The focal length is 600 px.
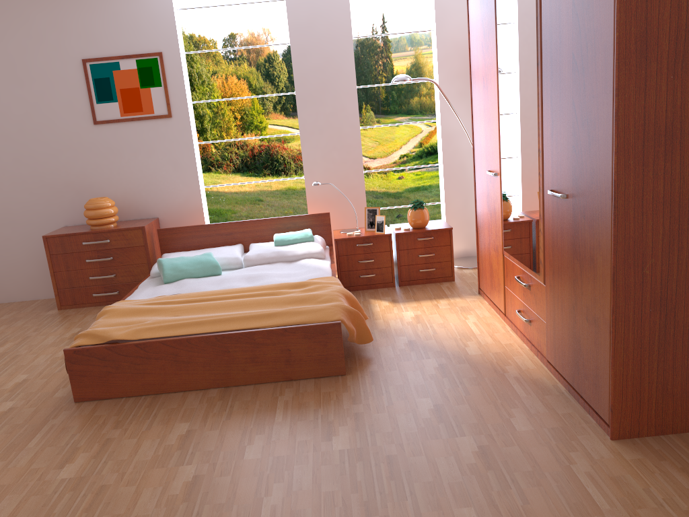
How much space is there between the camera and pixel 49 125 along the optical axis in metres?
4.92

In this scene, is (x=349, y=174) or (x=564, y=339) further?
(x=349, y=174)

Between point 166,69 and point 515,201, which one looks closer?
point 515,201

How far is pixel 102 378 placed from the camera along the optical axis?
3.09 metres

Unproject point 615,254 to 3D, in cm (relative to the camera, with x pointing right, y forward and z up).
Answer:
(98, 216, 1)

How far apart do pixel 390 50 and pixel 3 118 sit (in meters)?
3.99

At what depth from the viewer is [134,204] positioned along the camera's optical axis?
16.7 ft

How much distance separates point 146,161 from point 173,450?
310cm

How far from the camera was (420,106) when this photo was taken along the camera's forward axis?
269 inches

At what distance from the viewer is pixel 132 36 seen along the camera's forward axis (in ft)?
15.7

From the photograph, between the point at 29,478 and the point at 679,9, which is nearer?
the point at 679,9

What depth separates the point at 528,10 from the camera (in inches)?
109

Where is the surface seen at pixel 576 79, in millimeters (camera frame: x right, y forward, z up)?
(908, 2338, 703)

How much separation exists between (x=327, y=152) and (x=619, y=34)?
326 centimetres

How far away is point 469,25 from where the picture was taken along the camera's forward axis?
3821 millimetres

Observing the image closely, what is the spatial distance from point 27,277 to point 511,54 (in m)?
4.37

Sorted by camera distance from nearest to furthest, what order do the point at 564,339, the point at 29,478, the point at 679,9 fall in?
1. the point at 679,9
2. the point at 29,478
3. the point at 564,339

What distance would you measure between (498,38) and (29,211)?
405 centimetres

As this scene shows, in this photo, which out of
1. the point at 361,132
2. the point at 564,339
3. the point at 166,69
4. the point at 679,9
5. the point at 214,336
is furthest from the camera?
the point at 361,132

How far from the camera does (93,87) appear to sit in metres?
4.87

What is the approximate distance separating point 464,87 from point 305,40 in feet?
4.49

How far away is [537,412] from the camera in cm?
259

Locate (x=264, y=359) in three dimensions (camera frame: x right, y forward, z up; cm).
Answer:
(-42, 310, -53)
